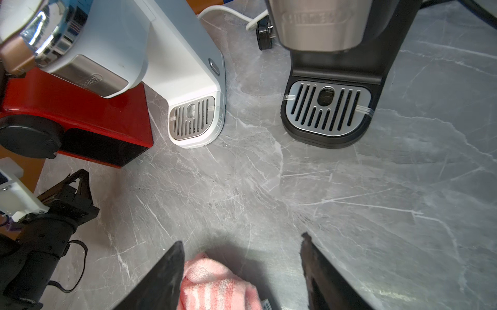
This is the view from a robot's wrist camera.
- Lateral offset direction of the pink cloth near column 213, row 289 relative to the TCP: left or right?
- Left.
- Before grasping the white machine near column 106, row 44, what lateral and vertical alignment move is needed?
- Left by 12.7 centimetres / up by 9.8 centimetres.
- how far is the pink cloth near column 213, row 289 off the gripper line vertically in the hand cam
- Down by 14.3 centimetres.
- Is the separation between the red coffee machine near column 56, row 117 and the tool tip below 76 centimetres? True or false?
- True.
- By how much should the gripper move forward to bring its tips level with the pink cloth near column 213, row 289?
- 5.4 centimetres.
- Advance the TCP 18 centimetres along its approach direction: would it remain short of the white machine near column 106, row 44? True or false?
- False.
